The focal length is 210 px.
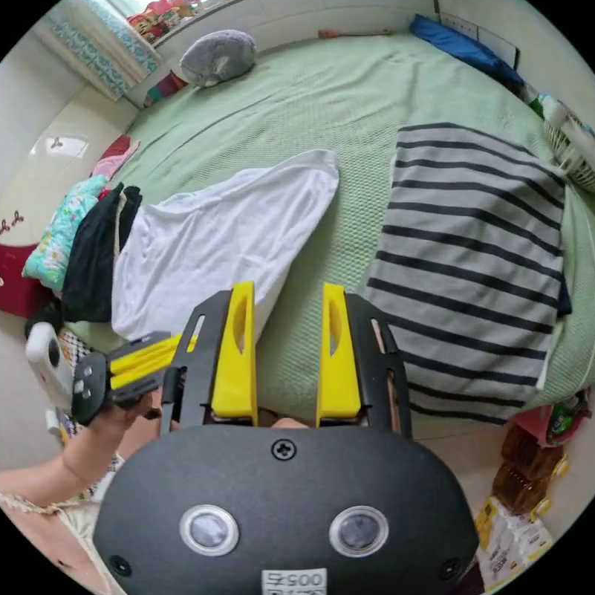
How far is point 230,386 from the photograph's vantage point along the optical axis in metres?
0.07

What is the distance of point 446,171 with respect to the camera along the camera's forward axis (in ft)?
0.60

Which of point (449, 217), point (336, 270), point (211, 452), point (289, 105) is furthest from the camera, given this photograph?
point (289, 105)

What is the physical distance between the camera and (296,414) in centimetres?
27.7

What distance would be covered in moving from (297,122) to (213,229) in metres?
0.30

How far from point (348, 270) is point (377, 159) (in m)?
0.19

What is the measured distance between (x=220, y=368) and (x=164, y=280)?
398mm

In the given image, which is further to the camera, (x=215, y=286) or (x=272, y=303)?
(x=215, y=286)

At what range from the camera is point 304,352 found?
0.847 feet

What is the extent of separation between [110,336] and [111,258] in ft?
0.74

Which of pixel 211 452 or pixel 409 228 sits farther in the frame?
pixel 409 228

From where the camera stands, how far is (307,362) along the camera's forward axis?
25.6 cm

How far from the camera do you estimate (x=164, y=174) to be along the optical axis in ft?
1.56

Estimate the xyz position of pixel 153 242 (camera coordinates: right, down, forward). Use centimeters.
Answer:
(-34.4, -13.0, 41.3)

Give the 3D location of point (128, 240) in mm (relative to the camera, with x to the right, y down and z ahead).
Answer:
(-460, -153, 436)

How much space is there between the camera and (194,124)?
0.53 meters

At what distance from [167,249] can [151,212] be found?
16.5 centimetres

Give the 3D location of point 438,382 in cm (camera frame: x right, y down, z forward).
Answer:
(15.6, 9.4, 18.7)

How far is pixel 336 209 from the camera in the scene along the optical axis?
0.913 ft

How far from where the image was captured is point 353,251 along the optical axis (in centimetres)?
26.3

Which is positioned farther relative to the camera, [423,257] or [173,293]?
[173,293]

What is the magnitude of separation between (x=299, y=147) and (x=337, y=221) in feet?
0.62

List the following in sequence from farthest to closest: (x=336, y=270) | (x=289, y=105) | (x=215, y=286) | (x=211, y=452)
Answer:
(x=289, y=105)
(x=215, y=286)
(x=336, y=270)
(x=211, y=452)
